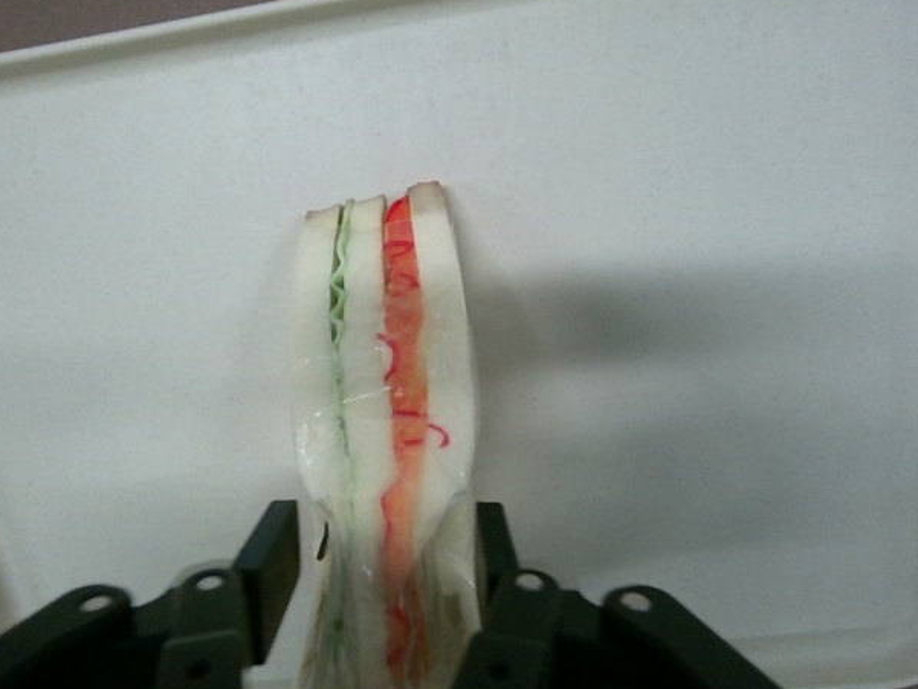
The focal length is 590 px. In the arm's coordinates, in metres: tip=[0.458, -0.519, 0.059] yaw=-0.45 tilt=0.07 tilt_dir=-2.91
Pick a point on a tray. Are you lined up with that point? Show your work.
Tray: at (671, 152)
Spot straight below the gripper: (389, 529)
Offset right in the picture ~ 0.087 m
Offset up in the picture ~ 0.104 m
Picture right, in the arm's axes = (cos(yaw), sin(yaw)) = (cos(-0.45), sin(-0.45)) = (0.900, -0.435)
Picture up, in the arm's axes = (-sin(yaw), cos(yaw)) = (0.435, 0.900)
Move = offset right * picture right + offset up * picture up = 0.087 * (0.900, -0.435) + 0.104 * (0.435, 0.900) = (0.124, 0.056) m
New position = tip + move = (0.458, -0.519) + (0.124, 0.056) = (0.582, -0.463) m
Length of the move = sqrt(0.124**2 + 0.056**2) = 0.136 m
Lined up (within 0.02 m)? 0.136 >= 0.02, so no
